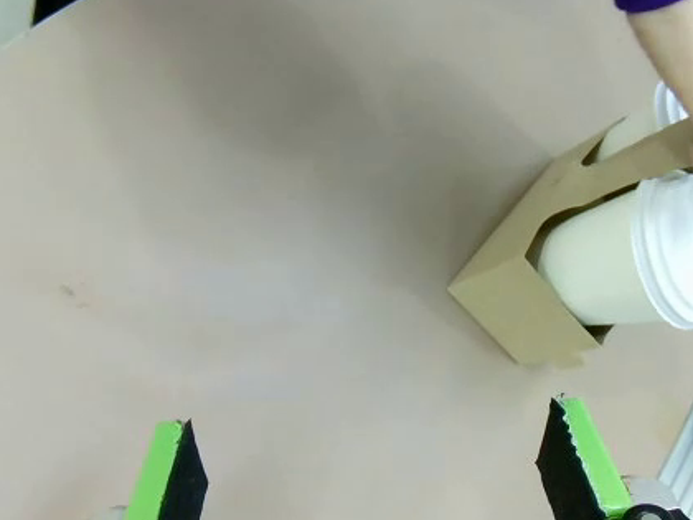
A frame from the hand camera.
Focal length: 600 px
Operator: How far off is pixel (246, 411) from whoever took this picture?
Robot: 36.1cm
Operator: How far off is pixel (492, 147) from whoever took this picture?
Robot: 49.0cm
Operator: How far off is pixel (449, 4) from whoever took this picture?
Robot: 52.7cm
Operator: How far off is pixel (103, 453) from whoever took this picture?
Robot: 32.3cm
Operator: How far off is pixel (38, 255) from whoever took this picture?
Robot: 34.2cm
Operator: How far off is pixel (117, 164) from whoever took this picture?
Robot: 37.7cm
